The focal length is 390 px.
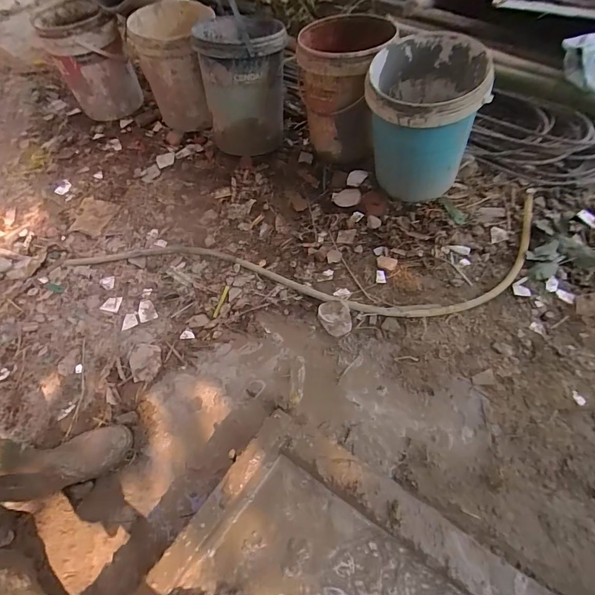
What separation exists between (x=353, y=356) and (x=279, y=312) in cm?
23.1

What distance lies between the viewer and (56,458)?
0.768 metres

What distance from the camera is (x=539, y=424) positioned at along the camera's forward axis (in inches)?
32.88

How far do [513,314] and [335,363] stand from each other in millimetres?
484

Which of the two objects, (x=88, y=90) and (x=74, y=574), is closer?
(x=74, y=574)

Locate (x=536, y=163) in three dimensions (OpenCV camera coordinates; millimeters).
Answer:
(788, -442, 1276)

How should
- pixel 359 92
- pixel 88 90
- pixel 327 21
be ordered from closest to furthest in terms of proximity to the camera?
pixel 359 92 → pixel 327 21 → pixel 88 90

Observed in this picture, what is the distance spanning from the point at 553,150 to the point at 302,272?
3.045ft

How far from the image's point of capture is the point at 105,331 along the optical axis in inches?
41.50

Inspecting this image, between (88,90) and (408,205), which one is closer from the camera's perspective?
(408,205)

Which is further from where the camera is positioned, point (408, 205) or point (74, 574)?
point (408, 205)

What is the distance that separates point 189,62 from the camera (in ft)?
4.277

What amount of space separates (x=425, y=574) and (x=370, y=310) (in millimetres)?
567

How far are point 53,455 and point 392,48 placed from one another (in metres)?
1.326

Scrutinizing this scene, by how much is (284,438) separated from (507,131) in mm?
1311

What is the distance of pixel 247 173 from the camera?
54.39 inches

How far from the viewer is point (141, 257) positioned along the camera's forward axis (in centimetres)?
119.0

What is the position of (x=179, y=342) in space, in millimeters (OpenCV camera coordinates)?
(-314, 119, 1029)

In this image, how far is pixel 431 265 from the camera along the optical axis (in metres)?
1.103

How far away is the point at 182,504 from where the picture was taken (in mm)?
777

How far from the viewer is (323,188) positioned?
134.1 centimetres

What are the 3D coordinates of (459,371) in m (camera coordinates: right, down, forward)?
(0.387, 0.176, 0.925)

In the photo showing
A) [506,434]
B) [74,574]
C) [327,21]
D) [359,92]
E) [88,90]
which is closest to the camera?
[74,574]
